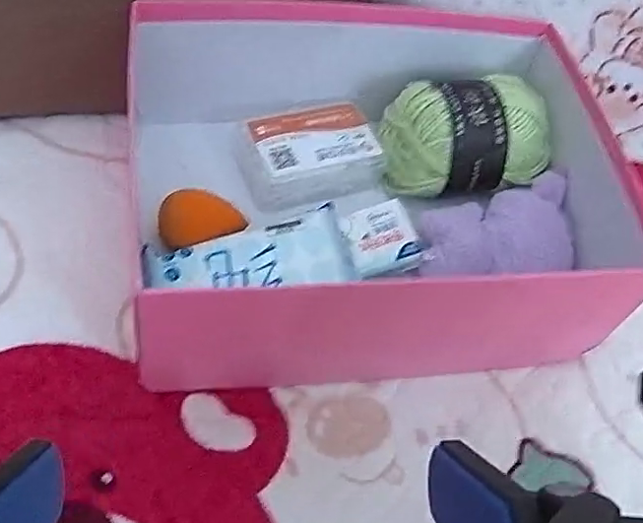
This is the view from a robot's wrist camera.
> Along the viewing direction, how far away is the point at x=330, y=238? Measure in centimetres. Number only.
42
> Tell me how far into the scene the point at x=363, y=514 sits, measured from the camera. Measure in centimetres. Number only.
38
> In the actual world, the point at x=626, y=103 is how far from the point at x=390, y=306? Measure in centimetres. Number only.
32
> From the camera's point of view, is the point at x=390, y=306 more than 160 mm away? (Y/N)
Y
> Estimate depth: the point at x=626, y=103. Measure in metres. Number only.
0.54
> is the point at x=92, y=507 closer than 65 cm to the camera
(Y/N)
Y
